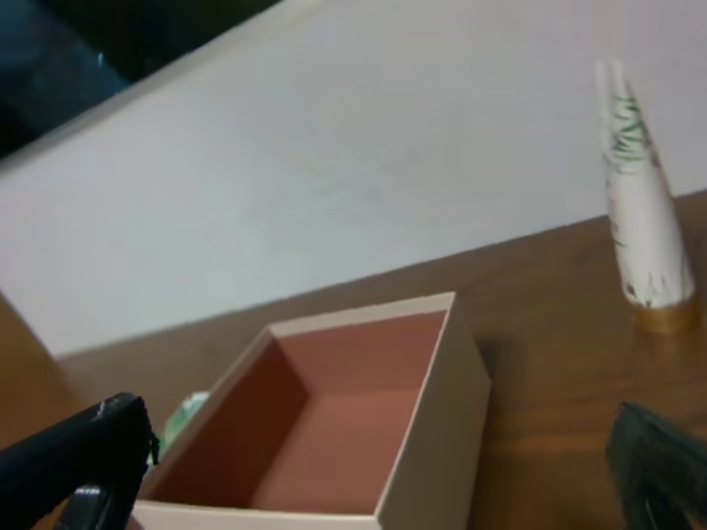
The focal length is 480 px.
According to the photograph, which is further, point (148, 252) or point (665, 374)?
point (148, 252)

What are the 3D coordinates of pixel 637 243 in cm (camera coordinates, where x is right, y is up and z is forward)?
(20.4, 1.5, 33.4)

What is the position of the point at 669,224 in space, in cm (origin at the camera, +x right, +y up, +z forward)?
(22.0, 2.8, 32.1)

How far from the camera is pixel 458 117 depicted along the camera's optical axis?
55.6cm

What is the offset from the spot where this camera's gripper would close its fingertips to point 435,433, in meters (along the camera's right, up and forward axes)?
(0.045, -0.065, 0.184)

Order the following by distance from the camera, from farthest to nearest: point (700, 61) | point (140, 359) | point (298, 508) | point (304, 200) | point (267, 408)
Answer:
point (140, 359) → point (304, 200) → point (700, 61) → point (267, 408) → point (298, 508)

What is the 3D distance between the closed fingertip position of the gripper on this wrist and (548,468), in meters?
0.258

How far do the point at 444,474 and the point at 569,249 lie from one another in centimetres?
34.2

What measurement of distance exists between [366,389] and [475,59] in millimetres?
373

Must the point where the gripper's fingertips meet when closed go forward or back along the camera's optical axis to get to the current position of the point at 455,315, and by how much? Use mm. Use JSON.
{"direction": "forward", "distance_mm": 254}

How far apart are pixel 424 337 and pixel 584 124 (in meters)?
0.320

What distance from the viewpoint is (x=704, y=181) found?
512mm

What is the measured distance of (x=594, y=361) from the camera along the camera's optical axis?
36.3 centimetres

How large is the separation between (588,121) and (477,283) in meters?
0.217

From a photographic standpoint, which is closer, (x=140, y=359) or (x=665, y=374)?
(x=665, y=374)

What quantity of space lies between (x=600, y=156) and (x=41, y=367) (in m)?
1.086

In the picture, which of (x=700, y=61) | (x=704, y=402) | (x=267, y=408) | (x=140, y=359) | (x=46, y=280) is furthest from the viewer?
(x=46, y=280)

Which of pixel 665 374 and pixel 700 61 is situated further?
pixel 700 61

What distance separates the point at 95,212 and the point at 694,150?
862mm

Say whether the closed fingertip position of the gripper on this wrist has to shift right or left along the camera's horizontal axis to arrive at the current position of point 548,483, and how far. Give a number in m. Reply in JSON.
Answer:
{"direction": "right", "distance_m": 0.118}

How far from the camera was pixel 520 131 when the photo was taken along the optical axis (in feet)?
1.783

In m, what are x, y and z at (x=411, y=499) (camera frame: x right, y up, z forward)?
(0.030, -0.119, 0.240)

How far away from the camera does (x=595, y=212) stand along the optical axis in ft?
1.844

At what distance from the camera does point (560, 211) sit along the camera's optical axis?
57.3 centimetres

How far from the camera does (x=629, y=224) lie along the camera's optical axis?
0.330 m

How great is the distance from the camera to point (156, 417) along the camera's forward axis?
591mm

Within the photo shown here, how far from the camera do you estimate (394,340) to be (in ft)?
1.331
